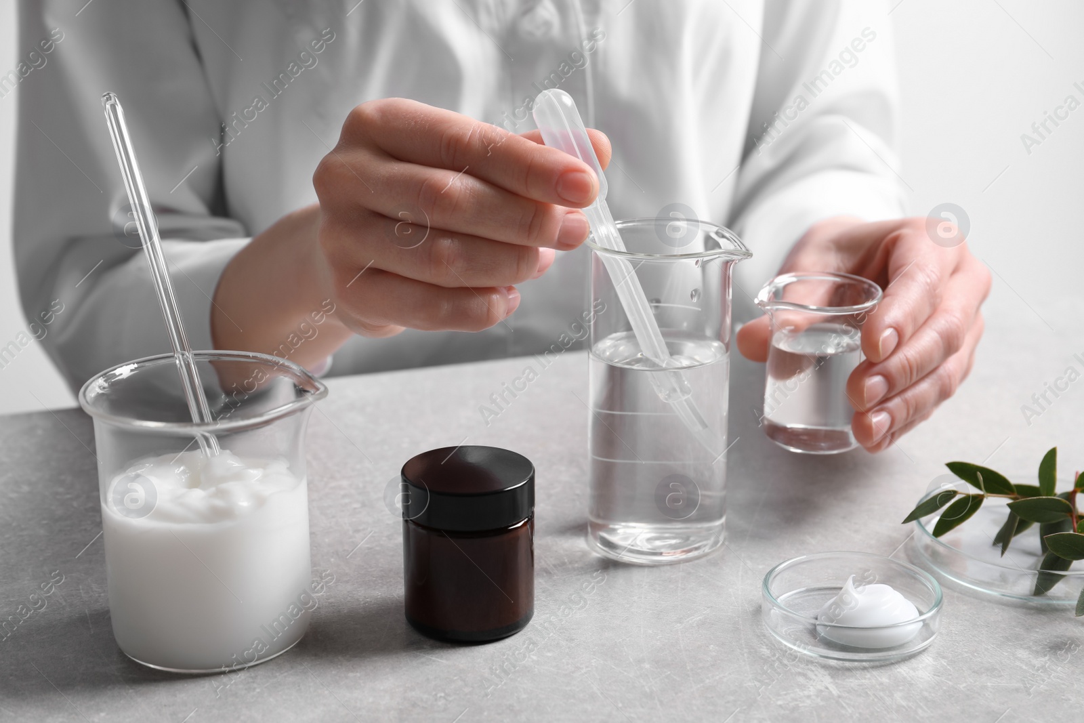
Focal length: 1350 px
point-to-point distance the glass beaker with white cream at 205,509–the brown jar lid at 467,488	8.5cm
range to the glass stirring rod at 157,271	46.4cm
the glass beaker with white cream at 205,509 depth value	43.0cm
